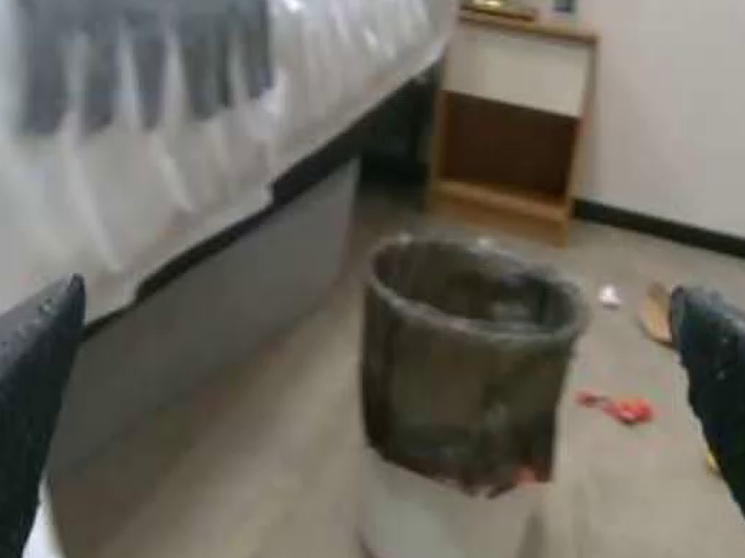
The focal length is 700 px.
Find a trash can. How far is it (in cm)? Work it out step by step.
Position in the image: (444, 472)
Edges: (363, 411), (555, 424)
Span in the image = sqrt((555 - 363)^2 + (424 - 411)^2) = 192 px
Physical span: about 19.8 cm
Depth = focal length * physical span / span in the image = 700 * 19.8 / 192 = 72.2 cm
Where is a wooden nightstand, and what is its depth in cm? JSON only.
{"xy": [516, 96], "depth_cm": 181.4}
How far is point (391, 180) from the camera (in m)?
2.15
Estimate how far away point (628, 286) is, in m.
1.70
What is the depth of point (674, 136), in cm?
198.1
